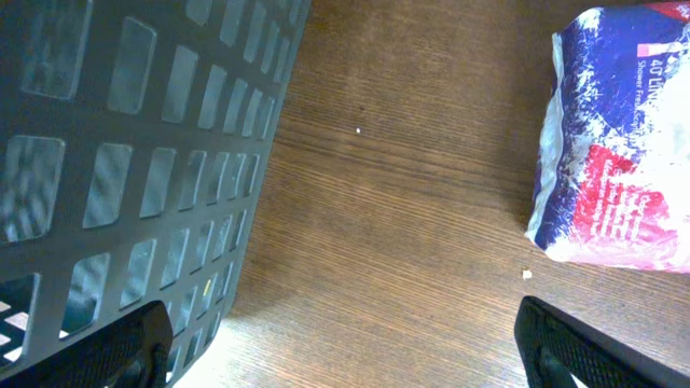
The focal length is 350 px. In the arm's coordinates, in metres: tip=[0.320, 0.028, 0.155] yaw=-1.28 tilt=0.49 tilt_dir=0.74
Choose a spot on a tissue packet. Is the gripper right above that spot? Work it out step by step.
Tissue packet: pixel (620, 140)
Where the gripper would land: (396, 237)
Gap right in the image ≈ 0.115 m
Gap up in the image ≈ 0.060 m
Image right, in the arm's axes = (cos(yaw), sin(yaw)) = (cos(-1.28), sin(-1.28)) = (0.287, -0.958)
Image up, in the arm's axes = (-sin(yaw), cos(yaw)) = (0.958, 0.287)
Move = gap right × image right + gap up × image up = 0.115 × (0.287, -0.958) + 0.060 × (0.958, 0.287) = (0.090, -0.093) m
Target = tip + move = (0.320, 0.028) + (0.090, -0.093) = (0.410, -0.065) m
Length of the move = √(0.090² + (-0.093)²) = 0.129 m
Lined up (within 0.02 m)? 0.129 ≥ 0.02, so no
